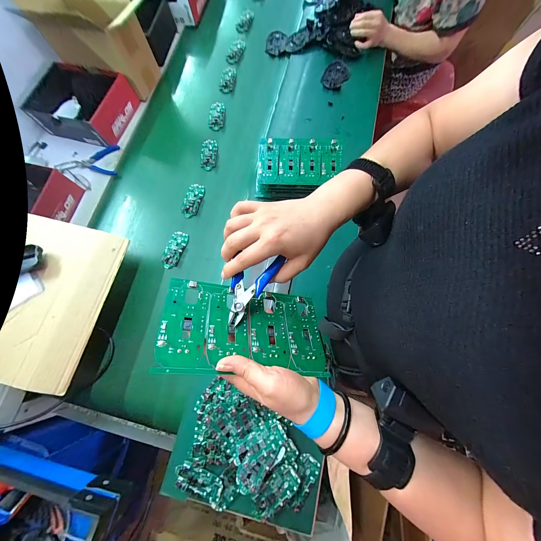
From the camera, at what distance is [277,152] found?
540 millimetres

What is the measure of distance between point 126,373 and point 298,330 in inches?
18.70

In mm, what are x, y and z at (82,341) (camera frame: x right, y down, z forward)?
(-391, 147, 486)

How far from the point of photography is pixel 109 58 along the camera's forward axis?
0.594 m

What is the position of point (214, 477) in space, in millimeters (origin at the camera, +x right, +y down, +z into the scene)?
(-111, 408, 459)

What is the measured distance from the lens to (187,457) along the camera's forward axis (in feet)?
1.553

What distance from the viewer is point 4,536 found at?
0.414 m

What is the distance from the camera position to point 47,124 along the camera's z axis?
0.669 metres

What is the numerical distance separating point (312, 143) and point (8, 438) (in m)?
0.982

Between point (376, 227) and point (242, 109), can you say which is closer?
point (376, 227)

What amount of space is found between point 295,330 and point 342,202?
0.164m

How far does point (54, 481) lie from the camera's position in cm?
42.6

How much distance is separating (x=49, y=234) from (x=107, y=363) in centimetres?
31.4

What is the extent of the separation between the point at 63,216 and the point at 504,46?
6.607 feet

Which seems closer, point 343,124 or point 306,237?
point 306,237

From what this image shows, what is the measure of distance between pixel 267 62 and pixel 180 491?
46.64 inches

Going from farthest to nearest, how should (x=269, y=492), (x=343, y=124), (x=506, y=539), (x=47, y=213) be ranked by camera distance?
1. (x=343, y=124)
2. (x=47, y=213)
3. (x=269, y=492)
4. (x=506, y=539)

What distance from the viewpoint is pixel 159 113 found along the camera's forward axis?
30.03 inches

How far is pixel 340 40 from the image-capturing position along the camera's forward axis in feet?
2.555

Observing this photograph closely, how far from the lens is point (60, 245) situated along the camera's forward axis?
1.675ft

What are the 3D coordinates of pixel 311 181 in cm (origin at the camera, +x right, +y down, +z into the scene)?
(9.4, -20.4, 53.6)

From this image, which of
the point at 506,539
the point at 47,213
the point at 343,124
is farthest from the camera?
the point at 343,124

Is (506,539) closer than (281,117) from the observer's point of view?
Yes
